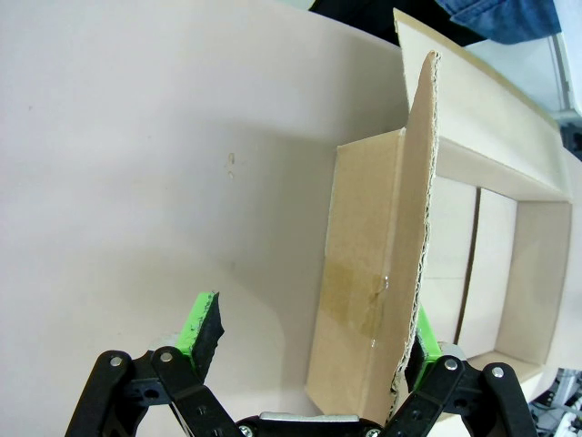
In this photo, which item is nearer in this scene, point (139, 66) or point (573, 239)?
point (139, 66)

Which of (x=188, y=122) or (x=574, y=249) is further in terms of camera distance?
(x=574, y=249)

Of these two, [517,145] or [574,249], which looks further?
[574,249]

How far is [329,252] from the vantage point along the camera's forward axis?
31.3 centimetres

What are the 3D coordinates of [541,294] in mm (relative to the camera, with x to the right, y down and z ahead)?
(367, 105, 380)

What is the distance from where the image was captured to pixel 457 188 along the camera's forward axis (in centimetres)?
37.9

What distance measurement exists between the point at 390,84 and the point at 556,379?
5.805 feet

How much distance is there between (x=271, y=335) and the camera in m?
0.302

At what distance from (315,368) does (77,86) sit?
345 mm

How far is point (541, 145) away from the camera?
0.314 meters

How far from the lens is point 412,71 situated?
0.743ft

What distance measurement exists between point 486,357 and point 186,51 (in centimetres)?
56.4

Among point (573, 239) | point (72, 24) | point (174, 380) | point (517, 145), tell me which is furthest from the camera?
point (573, 239)

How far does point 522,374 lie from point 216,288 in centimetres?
41.7

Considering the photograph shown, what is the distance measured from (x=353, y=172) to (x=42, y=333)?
31.6 centimetres

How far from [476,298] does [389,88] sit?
11.90 inches

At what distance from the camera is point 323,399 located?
0.285 meters

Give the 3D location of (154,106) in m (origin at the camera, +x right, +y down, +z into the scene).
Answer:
(-0.117, -0.099, 0.252)

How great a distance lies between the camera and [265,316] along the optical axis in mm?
299

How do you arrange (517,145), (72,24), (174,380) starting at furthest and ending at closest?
(517,145) → (72,24) → (174,380)

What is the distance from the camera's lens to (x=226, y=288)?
28.5cm

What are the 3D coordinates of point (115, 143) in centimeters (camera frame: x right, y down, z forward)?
(-14.6, -6.6, 24.2)

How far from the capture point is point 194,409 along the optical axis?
7.1cm
